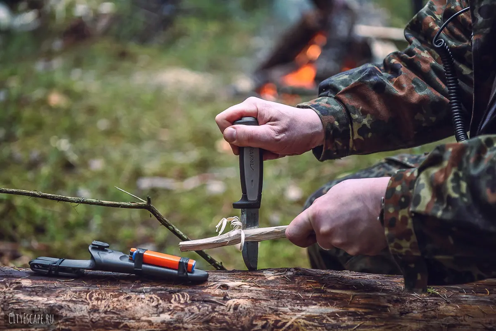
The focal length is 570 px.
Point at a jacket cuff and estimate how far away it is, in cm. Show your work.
Pixel: (404, 229)
Edge pixels: (396, 172), (413, 290)
Apparent size = sqrt((413 - 396)^2 + (290 - 172)^2) = 119 px
Actual size: about 16.0 cm
Depth = focal length * actual size / apparent size = 570 * 16.0 / 119 = 76.6 cm
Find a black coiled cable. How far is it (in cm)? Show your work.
Pixel: (452, 82)
Edge pixels: (444, 22), (460, 140)
Apparent size = sqrt((460 - 444)^2 + (140 - 22)^2) = 119 px
Actual size: about 20.3 cm
Depth = focal length * actual size / apparent size = 570 * 20.3 / 119 = 97.2 cm
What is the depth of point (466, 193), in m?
0.737
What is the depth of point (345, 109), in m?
1.016
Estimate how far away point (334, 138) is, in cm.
102.0
